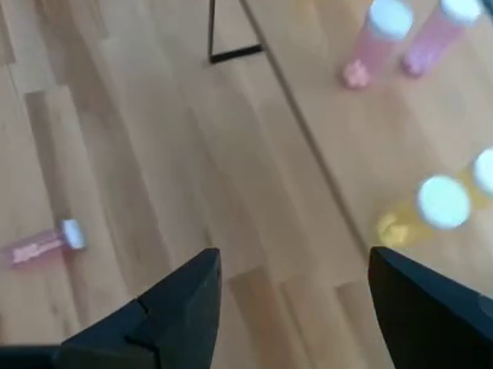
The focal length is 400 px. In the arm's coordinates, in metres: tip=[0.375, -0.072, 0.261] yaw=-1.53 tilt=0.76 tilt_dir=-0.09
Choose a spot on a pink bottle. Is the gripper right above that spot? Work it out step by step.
Pink bottle: pixel (391, 16)
Where the gripper would land: (237, 329)
Error right in the picture ≈ 0.072 m
Error up in the picture ≈ 0.163 m
Picture right, in the arm's axes = (cos(yaw), sin(yaw)) = (cos(-1.53), sin(-1.53)) = (0.041, -0.999)
Picture up, in the arm's axes = (-sin(yaw), cos(yaw)) = (0.999, 0.041)
Move = error right × picture right + error up × picture up = 0.072 × (0.041, -0.999) + 0.163 × (0.999, 0.041) = (0.166, -0.065) m
Goal = tip + move = (0.375, -0.072) + (0.166, -0.065) = (0.541, -0.137) m
Distance to move = √(0.166² + (-0.065)²) = 0.178 m
Lined up (within 0.02 m)? 0.178 ≥ 0.02, so no
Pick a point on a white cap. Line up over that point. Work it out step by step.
White cap: pixel (442, 196)
Where the gripper would land: (237, 329)
Error right in the picture ≈ 0.085 m
Error up in the picture ≈ 0.050 m
Picture right, in the arm's axes = (cos(yaw), sin(yaw)) = (cos(-1.53), sin(-1.53)) = (0.041, -0.999)
Picture up, in the arm's axes = (-sin(yaw), cos(yaw)) = (0.999, 0.041)
Move = error right × picture right + error up × picture up = 0.085 × (0.041, -0.999) + 0.050 × (0.999, 0.041) = (0.053, -0.083) m
Goal = tip + move = (0.375, -0.072) + (0.053, -0.083) = (0.428, -0.155) m
Distance to move = √(0.053² + (-0.083)²) = 0.098 m
Lined up to begin with (within 0.02 m)? 0.098 ≥ 0.02, so no
